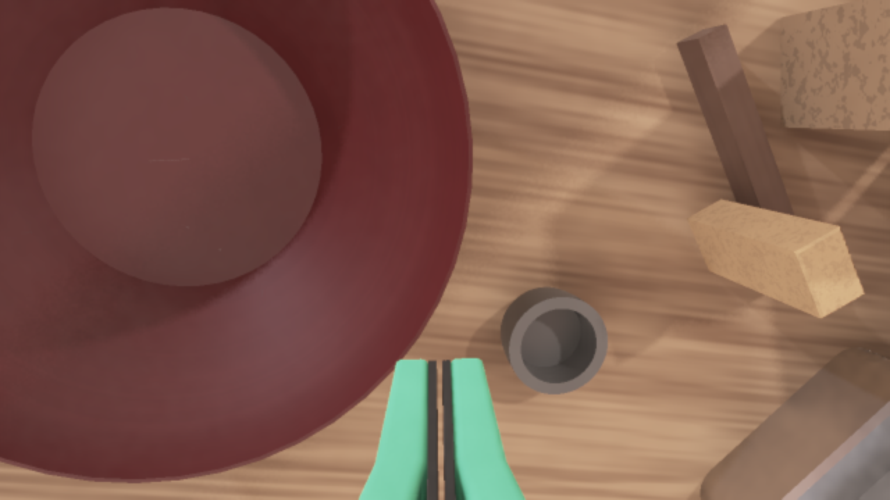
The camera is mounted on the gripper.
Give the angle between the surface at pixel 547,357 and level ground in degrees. 0
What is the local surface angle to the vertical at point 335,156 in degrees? 43
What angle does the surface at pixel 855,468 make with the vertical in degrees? 90
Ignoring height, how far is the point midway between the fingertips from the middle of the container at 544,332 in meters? 0.068
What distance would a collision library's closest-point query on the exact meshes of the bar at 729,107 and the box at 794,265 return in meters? 0.005
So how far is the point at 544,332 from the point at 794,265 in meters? 0.090
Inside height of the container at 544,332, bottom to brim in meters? 0.015
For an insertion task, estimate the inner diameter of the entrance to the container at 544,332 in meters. 0.028
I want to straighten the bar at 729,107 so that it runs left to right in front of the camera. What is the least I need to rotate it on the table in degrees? 64
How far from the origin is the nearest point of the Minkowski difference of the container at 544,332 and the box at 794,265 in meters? 0.050
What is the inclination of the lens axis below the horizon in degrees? 76
